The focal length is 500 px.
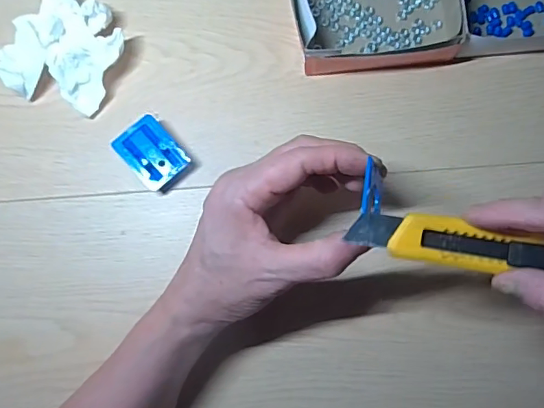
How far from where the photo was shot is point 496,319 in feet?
1.14

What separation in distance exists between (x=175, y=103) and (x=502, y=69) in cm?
25.4

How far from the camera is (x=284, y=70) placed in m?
0.39

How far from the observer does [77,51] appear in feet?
1.26

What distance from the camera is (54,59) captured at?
0.38 metres

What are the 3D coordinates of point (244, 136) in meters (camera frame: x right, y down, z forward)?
(-0.017, -0.050, 0.383)

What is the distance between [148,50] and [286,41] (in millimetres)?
102

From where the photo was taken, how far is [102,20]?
1.270 feet

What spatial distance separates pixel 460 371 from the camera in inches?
13.81

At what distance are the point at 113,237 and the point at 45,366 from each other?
0.10 m

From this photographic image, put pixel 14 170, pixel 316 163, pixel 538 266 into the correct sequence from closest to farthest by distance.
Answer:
pixel 538 266 → pixel 316 163 → pixel 14 170

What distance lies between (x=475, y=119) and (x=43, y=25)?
1.033 ft

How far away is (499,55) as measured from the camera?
1.224 ft

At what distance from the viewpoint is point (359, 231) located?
254 mm

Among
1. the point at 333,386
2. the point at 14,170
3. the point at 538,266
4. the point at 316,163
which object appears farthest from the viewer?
the point at 14,170

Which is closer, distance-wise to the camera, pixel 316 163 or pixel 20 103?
pixel 316 163

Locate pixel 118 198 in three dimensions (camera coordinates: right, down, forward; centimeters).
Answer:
(-10.6, -0.3, 38.4)

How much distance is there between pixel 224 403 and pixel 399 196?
0.640 ft

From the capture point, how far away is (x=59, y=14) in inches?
15.01

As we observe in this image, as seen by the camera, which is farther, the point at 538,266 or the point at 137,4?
the point at 137,4

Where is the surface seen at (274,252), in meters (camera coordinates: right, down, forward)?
(0.003, 0.027, 0.286)

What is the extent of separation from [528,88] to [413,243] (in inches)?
8.31

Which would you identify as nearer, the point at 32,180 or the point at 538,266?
the point at 538,266
